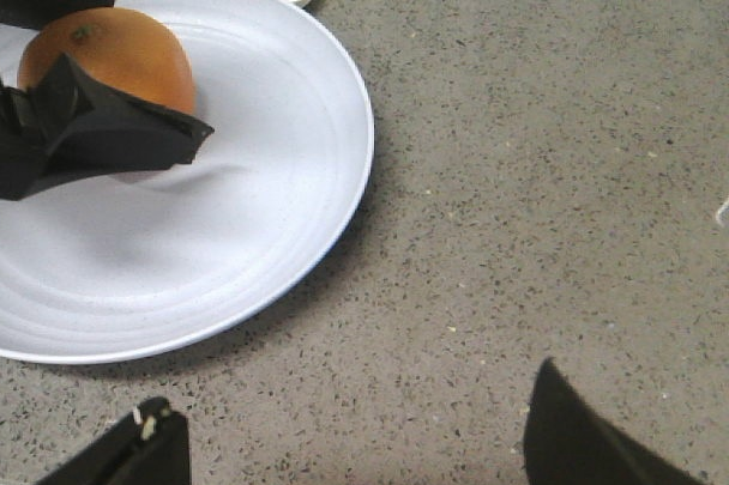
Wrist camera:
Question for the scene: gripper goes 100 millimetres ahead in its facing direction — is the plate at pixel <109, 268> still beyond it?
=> Yes
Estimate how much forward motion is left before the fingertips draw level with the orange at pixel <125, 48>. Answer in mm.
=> Roughly 166 millimetres
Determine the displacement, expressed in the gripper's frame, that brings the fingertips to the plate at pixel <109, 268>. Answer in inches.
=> Left by 4.2 inches, then down by 0.8 inches, then forward by 5.9 inches
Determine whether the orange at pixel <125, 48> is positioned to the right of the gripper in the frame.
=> No
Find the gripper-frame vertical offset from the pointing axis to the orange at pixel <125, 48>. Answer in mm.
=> Up by 72 millimetres
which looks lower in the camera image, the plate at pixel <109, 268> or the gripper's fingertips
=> The gripper's fingertips
